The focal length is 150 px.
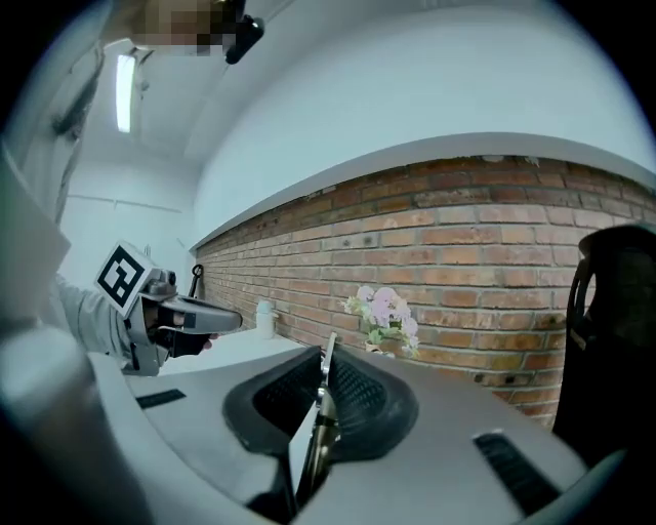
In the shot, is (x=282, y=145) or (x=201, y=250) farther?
(x=201, y=250)

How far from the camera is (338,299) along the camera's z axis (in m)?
0.567

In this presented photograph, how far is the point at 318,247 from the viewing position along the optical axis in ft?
2.087

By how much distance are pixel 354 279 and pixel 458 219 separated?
0.378 m

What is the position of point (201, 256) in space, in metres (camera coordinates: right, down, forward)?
(-1.856, -0.119, 1.891)

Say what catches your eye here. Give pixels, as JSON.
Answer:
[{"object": "metal clip", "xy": [329, 351]}]

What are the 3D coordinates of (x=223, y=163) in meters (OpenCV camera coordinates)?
(-0.934, -0.906, 1.082)

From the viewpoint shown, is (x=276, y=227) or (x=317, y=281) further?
(x=276, y=227)

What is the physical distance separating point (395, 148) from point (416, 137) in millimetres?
63

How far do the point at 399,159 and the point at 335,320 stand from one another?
1.912 feet

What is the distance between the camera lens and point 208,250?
64.84 inches

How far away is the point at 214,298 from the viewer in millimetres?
1408

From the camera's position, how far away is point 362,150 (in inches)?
14.98

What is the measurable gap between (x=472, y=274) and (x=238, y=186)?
120.3 centimetres

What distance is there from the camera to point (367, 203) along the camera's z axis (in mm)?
520

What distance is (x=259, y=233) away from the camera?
2.987 ft

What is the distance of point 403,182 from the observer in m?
0.447

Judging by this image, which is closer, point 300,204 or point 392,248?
point 392,248
